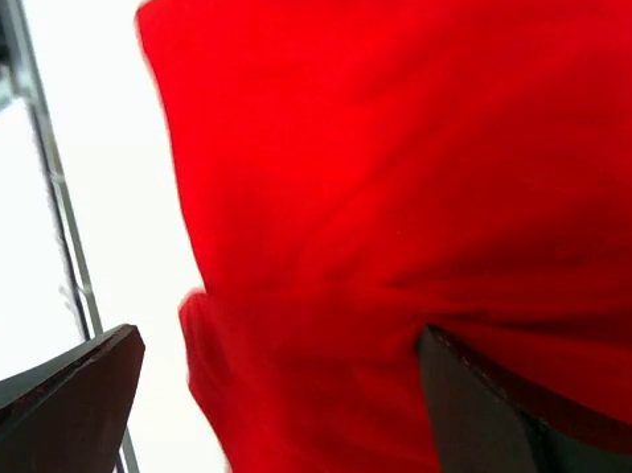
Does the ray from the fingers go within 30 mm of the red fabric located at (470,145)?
no
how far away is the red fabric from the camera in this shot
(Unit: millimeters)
129 mm
